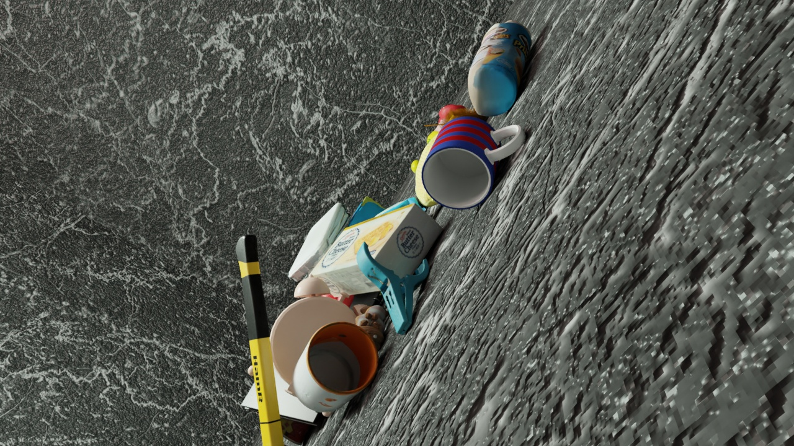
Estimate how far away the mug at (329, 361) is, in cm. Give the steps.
Edge pixels: (299, 400), (366, 333)
Actual span ≈ 11.1 cm
Span in the image = √((366 - 299)² + (400 - 333)²) = 95 px
Focal length ≈ 570 px
Distance from the camera = focal length × actual span / span in the image = 570 × 11.1 / 95 = 66.6 cm
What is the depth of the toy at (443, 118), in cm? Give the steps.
Edge pixels: (464, 106), (410, 169)
Actual span ≈ 15.7 cm
Span in the image = √((464 - 410)² + (169 - 106)²) = 83 px
Distance from the camera = focal length × actual span / span in the image = 570 × 15.7 / 83 = 107.8 cm
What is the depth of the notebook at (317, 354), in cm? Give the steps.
Edge pixels: (276, 320), (369, 384)
Actual span ≈ 18.0 cm
Span in the image = √((369 - 276)² + (384 - 320)²) = 113 px
Distance from the camera = focal length × actual span / span in the image = 570 × 18.0 / 113 = 90.8 cm
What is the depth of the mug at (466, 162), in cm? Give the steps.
Edge pixels: (489, 124), (437, 203)
Actual span ≈ 10.0 cm
Span in the image = √((489 - 437)² + (203 - 124)²) = 95 px
Distance from the camera = focal length × actual span / span in the image = 570 × 10.0 / 95 = 60.0 cm
